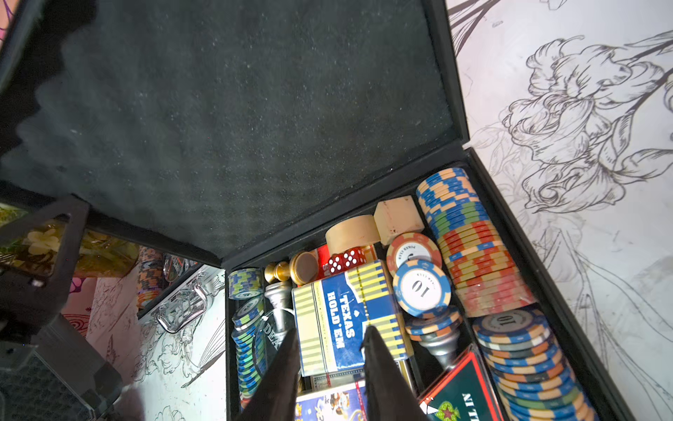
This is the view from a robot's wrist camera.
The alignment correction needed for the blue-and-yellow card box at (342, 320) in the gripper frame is 0.9 cm to the right and 7.3 cm down.
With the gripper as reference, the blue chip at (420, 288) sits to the right.
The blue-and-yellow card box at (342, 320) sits 10.1 cm from the gripper's fingertips.
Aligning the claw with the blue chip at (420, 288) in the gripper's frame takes 6.5 cm to the right and 3.9 cm down.
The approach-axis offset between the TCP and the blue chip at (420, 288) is 6.8 cm.
